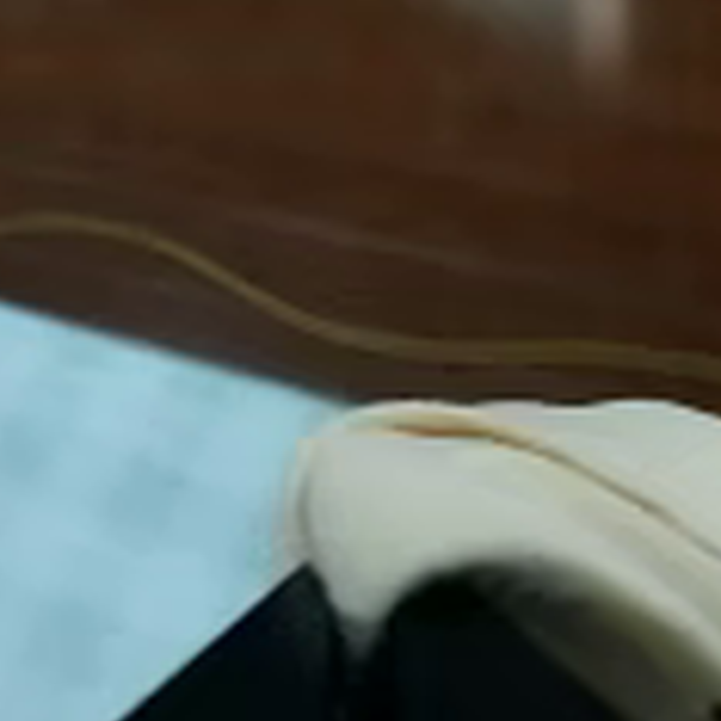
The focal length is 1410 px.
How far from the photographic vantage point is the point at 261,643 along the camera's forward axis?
0.521 ft

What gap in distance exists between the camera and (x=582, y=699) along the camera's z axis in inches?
5.69

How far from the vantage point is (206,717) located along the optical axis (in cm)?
13.9

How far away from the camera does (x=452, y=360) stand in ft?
2.159
